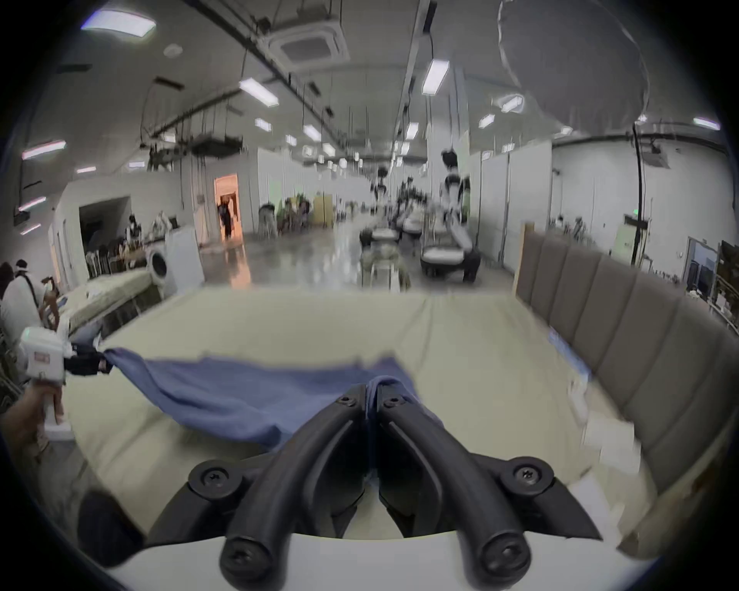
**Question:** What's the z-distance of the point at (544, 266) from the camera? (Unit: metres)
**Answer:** 0.702

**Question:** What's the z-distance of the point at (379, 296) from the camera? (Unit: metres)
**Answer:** 0.997

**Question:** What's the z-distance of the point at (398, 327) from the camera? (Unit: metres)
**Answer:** 0.740

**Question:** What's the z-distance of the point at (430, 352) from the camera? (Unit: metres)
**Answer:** 0.606

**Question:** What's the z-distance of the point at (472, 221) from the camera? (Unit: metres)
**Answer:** 4.032

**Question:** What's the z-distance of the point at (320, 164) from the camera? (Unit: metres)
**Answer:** 6.921

